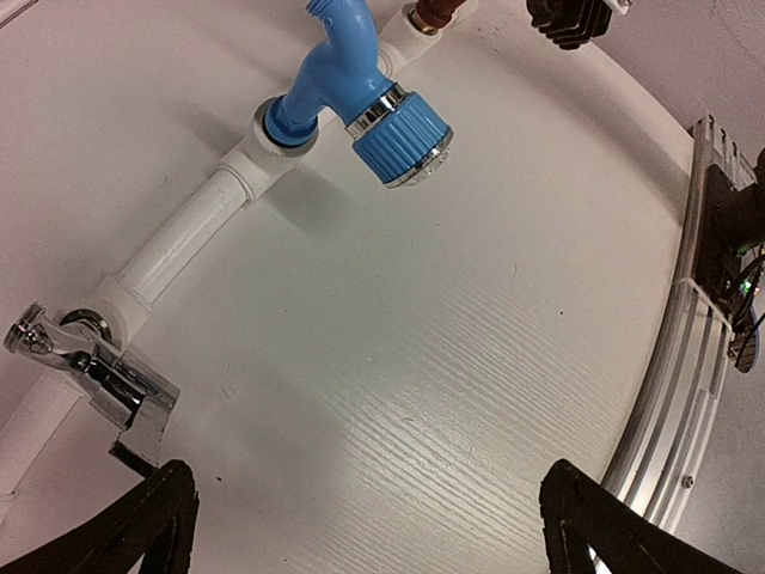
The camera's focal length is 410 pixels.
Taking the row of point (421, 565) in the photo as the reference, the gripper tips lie above it.
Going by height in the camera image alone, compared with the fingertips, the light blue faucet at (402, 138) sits higher.
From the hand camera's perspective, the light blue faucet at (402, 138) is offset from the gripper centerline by 0.07 m up.
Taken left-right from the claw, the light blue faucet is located 0.01 m right.
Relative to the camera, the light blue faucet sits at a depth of 0.16 m.
